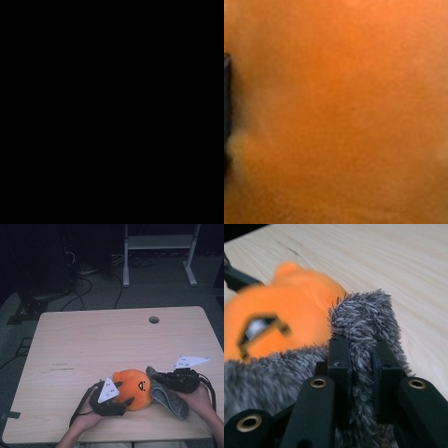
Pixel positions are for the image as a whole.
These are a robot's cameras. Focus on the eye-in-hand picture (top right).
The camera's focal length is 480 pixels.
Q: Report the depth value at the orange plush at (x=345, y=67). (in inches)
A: 3.1 inches
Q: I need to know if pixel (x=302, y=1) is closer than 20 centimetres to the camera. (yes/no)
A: yes
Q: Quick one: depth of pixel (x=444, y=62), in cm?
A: 7.9 centimetres
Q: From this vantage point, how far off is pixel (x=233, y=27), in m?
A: 0.086 metres
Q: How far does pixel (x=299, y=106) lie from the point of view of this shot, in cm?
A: 8.0 centimetres
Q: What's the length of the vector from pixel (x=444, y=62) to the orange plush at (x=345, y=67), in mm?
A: 17 millimetres
